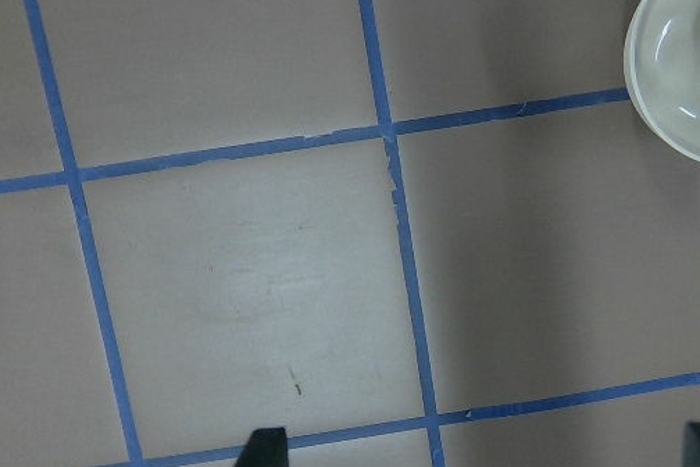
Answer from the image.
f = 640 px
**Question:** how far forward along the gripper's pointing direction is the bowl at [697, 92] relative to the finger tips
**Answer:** 34.7 centimeters.

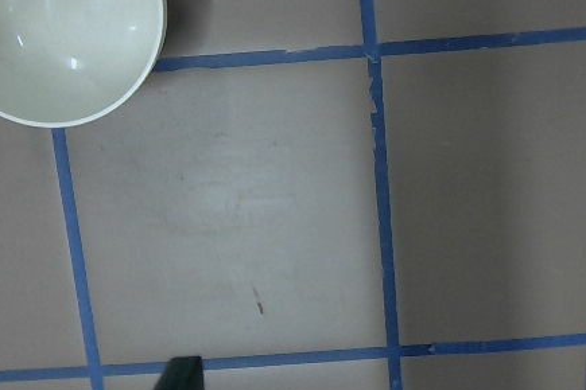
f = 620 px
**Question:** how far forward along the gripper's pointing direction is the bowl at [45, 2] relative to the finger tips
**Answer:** 30.0 centimeters.

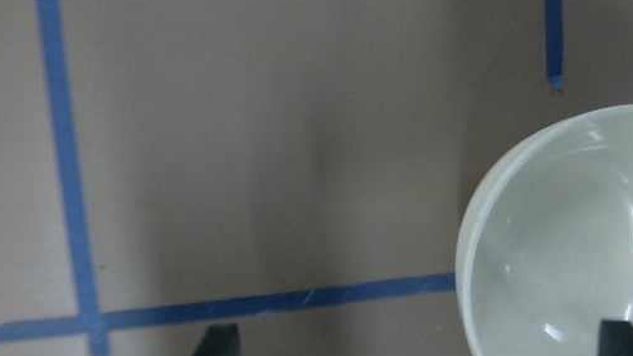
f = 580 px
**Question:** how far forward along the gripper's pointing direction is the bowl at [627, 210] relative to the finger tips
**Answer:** 15.1 centimeters.

